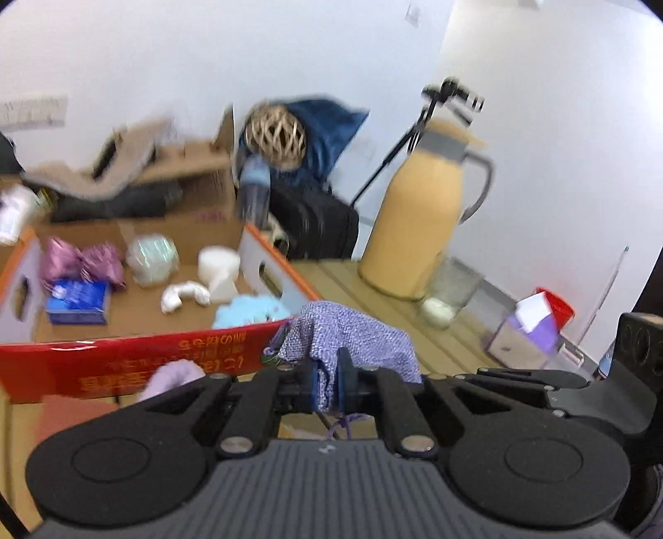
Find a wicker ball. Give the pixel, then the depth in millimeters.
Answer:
(274,134), 796 millimeters

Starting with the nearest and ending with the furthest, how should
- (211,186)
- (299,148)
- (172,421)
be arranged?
1. (172,421)
2. (211,186)
3. (299,148)

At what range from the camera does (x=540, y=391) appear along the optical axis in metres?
0.170

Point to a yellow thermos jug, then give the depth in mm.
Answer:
(417, 223), 471 mm

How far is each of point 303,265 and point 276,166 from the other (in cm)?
44.2

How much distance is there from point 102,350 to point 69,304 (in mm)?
128

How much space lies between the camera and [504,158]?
5.489ft

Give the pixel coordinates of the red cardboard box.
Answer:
[124,359]

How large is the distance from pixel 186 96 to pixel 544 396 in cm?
99.7

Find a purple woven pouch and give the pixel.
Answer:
(352, 335)

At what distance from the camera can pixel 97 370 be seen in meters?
0.181

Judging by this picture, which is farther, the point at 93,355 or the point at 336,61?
the point at 336,61

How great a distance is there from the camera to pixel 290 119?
0.802 metres

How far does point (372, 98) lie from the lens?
3.486 ft

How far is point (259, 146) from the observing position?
0.810 m

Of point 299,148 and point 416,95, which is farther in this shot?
point 416,95

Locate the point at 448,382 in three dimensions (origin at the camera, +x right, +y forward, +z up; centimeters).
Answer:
(3.9, 9.2, -3.4)

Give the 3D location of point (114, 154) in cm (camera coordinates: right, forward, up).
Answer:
(-47.7, 52.8, 27.9)

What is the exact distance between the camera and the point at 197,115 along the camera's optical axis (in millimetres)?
769

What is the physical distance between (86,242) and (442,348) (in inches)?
20.23

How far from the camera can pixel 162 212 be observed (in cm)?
42.1

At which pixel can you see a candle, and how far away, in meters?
(447, 299), 0.460 meters

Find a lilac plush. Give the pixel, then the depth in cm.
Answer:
[173, 375], 19.5 cm
